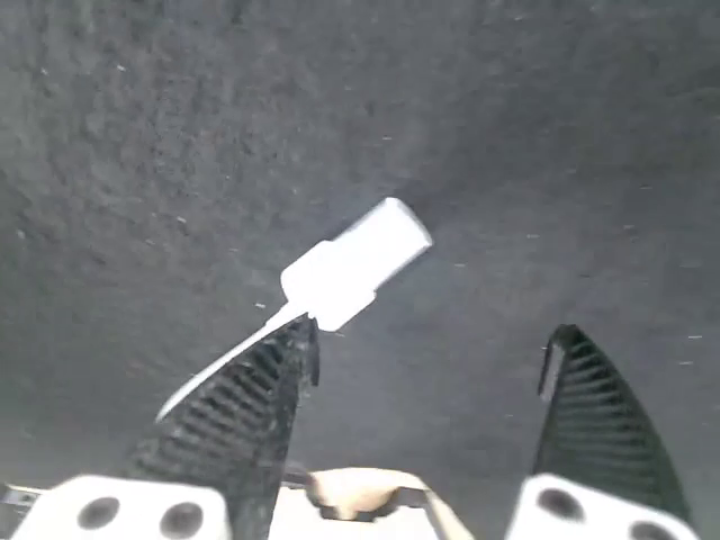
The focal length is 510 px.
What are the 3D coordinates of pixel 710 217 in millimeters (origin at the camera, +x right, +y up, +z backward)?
(106, 14, -152)

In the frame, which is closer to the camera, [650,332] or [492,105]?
[492,105]

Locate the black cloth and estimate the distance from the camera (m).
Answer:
[506,136], 0.143 m

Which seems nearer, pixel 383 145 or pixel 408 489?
pixel 383 145

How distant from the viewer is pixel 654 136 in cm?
14.0

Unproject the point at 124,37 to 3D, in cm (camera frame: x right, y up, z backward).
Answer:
(-6.1, 6.0, -13.5)

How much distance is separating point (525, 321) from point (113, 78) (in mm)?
148

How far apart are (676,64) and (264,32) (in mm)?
106

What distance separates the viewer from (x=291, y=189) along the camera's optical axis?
155 millimetres

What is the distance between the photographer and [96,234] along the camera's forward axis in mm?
167

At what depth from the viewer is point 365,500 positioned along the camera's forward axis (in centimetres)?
23.3

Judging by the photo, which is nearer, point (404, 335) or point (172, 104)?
point (172, 104)

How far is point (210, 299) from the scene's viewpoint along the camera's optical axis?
17.9cm

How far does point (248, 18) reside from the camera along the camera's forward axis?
131 millimetres

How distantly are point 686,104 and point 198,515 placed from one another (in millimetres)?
149

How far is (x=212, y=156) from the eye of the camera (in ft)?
0.50

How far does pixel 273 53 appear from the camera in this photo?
0.443ft

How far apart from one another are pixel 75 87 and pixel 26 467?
0.19 meters
